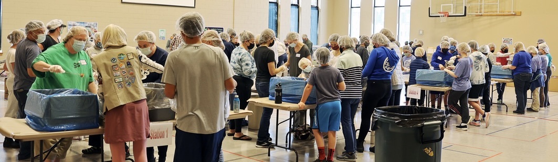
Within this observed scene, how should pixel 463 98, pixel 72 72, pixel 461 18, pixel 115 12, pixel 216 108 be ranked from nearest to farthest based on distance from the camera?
pixel 216 108 → pixel 72 72 → pixel 463 98 → pixel 115 12 → pixel 461 18

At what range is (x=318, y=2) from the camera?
787 inches

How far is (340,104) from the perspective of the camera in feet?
16.3

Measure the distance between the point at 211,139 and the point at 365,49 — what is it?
432cm

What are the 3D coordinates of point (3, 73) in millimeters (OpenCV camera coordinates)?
(-5692, -152, 10312)

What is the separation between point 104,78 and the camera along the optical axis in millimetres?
3328

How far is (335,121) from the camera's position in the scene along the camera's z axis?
16.4ft

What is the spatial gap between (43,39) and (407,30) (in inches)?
595

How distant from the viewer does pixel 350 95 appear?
5.21 meters

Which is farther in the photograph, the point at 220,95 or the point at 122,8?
the point at 122,8

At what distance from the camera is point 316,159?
5297 millimetres

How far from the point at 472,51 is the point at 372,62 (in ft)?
14.0

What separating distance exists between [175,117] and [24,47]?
1.98m

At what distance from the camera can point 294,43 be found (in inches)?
285

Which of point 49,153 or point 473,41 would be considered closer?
point 49,153

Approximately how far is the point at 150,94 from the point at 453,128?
5342 millimetres

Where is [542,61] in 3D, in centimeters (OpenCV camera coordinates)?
(534, -39, 1012)

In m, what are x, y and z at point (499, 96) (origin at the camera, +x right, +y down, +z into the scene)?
(4.86, 0.33, 10.98)

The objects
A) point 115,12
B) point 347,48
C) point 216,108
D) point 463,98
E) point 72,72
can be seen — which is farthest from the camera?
point 115,12

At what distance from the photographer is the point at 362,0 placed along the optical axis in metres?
19.5

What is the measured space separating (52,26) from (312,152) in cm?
309

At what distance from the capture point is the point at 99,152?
5418 millimetres

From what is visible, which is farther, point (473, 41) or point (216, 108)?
point (473, 41)
